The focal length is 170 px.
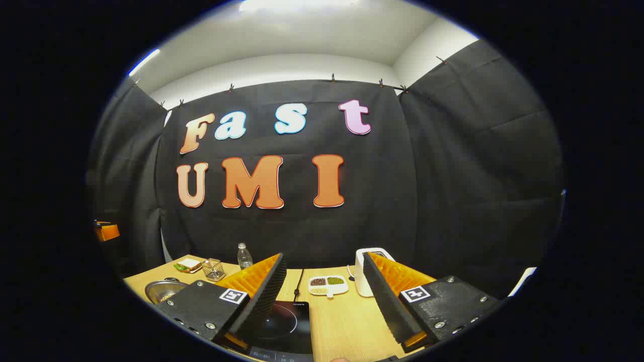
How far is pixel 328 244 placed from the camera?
34.89 inches

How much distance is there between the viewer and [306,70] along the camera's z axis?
3.254 feet

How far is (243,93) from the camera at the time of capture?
890 mm

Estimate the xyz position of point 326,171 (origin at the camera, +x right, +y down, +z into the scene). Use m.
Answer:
(0.017, -0.088, 0.908)

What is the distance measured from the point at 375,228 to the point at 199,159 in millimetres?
1250

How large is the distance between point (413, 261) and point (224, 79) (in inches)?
86.68

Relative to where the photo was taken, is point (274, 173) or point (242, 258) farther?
point (274, 173)

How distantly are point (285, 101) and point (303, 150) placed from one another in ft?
1.443

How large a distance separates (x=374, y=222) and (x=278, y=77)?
1384 mm

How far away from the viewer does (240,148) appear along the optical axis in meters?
0.872

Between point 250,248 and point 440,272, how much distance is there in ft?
3.810

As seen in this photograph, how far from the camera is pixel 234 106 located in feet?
2.884

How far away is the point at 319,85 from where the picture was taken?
38.18 inches

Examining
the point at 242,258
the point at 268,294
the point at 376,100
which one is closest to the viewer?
the point at 268,294

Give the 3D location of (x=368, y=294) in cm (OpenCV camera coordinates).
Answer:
(16.0, 44.2, 43.4)

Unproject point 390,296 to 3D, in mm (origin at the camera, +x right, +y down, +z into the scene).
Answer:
(40, 76, 68)

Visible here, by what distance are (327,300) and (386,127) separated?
1.130 meters

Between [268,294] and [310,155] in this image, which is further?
[310,155]

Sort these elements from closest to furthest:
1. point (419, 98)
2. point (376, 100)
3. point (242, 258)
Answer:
point (242, 258) < point (419, 98) < point (376, 100)

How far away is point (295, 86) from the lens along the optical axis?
950 millimetres

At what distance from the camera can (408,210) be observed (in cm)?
90.5

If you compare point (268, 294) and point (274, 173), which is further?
point (274, 173)

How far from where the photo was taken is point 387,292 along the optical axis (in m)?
0.074
